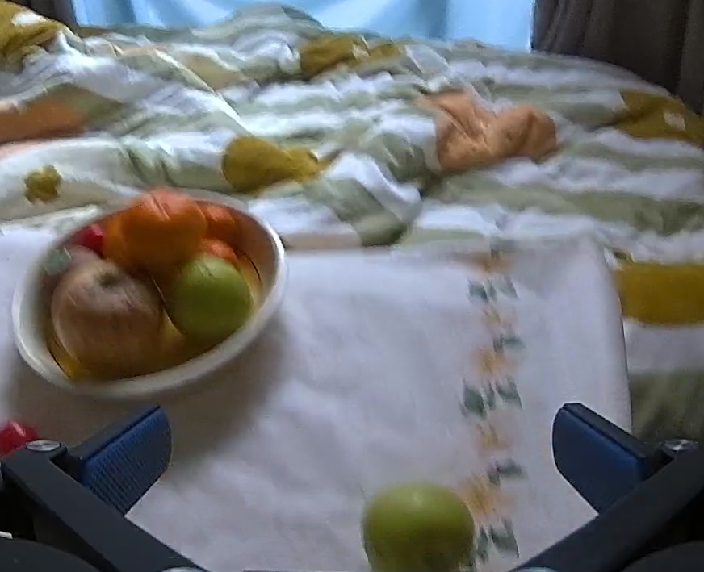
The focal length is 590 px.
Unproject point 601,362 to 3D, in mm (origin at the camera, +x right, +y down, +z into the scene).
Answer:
(156, 49, 354)

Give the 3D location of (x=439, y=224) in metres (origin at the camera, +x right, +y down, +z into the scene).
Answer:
(0.116, -0.081, 0.789)

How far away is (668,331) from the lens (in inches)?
20.33

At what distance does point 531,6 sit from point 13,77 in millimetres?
1245

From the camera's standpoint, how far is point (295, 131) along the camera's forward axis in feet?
3.17

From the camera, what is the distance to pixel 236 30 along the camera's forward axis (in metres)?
1.24

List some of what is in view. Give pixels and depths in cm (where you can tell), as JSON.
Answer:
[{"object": "loose green apple", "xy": [418, 530], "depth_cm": 24.7}, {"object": "tomato", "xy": [14, 438]}]

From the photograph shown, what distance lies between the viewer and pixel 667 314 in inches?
20.75

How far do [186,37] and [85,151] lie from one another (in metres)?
0.53

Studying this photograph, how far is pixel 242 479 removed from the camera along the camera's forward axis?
31.6cm

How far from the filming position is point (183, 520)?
295 millimetres

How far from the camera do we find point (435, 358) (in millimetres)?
376

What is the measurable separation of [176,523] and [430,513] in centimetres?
13.8

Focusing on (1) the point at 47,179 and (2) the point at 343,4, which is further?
(2) the point at 343,4

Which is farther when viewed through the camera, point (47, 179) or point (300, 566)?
point (47, 179)

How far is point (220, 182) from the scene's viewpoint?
32.62 inches

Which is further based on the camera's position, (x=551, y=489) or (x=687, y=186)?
(x=687, y=186)

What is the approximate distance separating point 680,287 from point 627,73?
0.84 m
